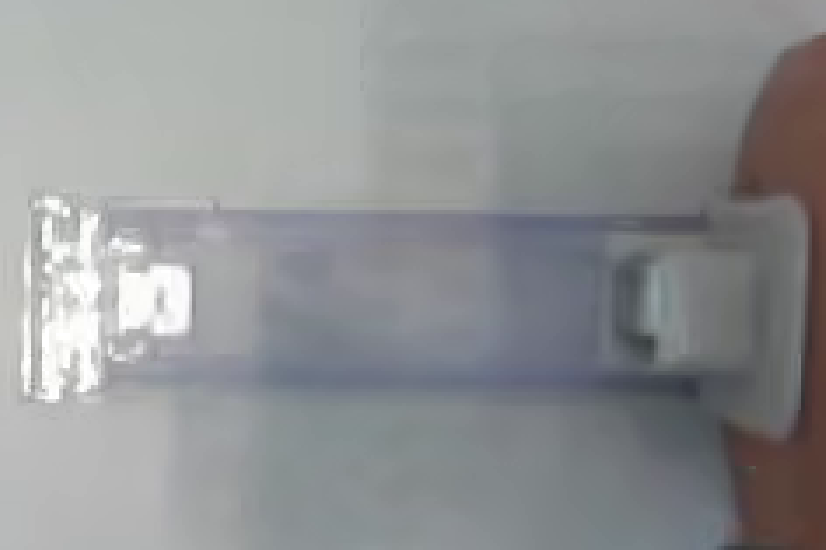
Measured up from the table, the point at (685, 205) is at 0.00 m.
